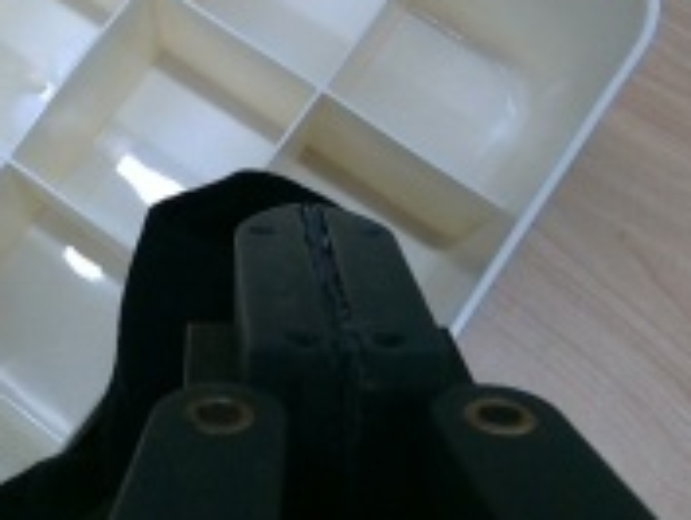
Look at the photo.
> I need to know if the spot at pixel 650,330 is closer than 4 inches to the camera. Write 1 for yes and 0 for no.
0
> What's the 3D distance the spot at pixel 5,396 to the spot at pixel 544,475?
8.5 inches
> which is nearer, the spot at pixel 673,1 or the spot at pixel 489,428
the spot at pixel 489,428
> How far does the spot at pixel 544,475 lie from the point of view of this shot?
2.6 inches
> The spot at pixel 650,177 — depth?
11.2 inches
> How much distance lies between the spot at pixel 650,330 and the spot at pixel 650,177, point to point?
1.9 inches
